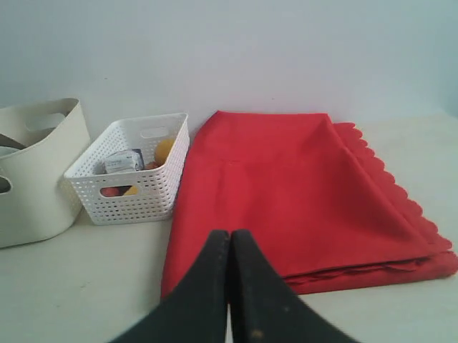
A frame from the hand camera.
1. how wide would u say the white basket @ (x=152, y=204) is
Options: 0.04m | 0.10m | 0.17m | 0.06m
0.17m
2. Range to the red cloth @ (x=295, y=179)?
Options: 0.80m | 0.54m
0.54m
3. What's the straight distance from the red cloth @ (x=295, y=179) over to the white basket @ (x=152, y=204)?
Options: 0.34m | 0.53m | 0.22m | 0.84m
0.22m
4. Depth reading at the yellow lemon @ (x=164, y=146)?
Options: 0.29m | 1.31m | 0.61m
0.61m
